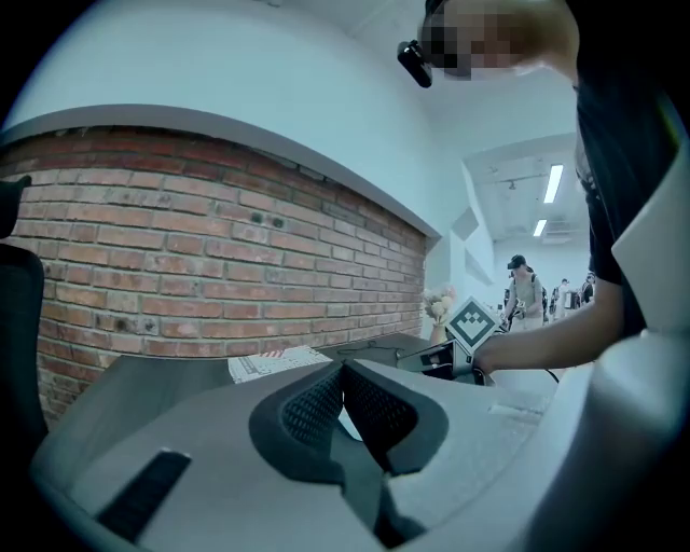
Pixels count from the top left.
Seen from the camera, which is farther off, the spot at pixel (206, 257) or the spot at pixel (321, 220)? the spot at pixel (321, 220)
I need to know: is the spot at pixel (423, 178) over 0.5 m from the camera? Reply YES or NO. YES
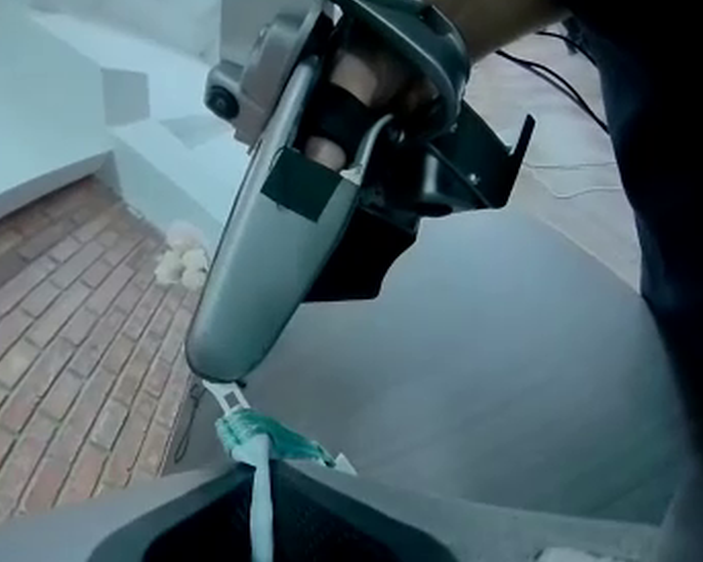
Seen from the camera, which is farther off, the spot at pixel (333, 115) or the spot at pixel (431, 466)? the spot at pixel (431, 466)
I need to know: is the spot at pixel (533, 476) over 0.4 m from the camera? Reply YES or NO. NO
